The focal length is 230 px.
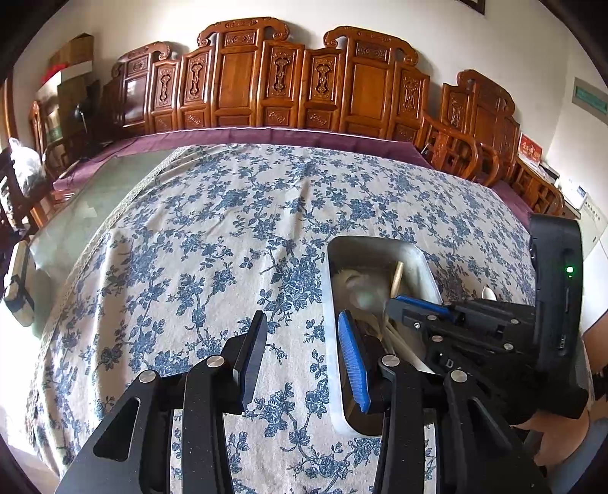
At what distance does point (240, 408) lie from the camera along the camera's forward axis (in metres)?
0.067

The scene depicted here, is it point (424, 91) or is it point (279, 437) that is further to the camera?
point (424, 91)

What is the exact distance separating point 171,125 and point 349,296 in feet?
4.669

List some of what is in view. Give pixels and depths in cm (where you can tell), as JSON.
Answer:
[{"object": "blue floral tablecloth", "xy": [209, 246], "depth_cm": 30.9}, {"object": "glass-topped table", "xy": [99, 197]}]

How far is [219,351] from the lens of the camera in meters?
0.213

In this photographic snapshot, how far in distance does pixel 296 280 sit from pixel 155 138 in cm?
127.2

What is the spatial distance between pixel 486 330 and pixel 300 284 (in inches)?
8.17

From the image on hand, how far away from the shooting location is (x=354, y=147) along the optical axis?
93.3 centimetres

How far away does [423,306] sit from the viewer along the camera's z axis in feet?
0.559

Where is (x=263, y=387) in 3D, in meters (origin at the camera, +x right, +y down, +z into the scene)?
(-0.038, 0.121, 0.194)

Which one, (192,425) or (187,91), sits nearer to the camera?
(192,425)

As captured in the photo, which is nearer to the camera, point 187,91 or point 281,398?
point 281,398

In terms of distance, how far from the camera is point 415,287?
268mm

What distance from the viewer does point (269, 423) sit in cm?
17.0

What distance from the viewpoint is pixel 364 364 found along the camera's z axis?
81 millimetres

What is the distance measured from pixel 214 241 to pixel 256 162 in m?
0.275

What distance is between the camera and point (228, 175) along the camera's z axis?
0.453m

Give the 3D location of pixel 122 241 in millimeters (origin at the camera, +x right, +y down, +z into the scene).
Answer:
(-293, -28, 294)
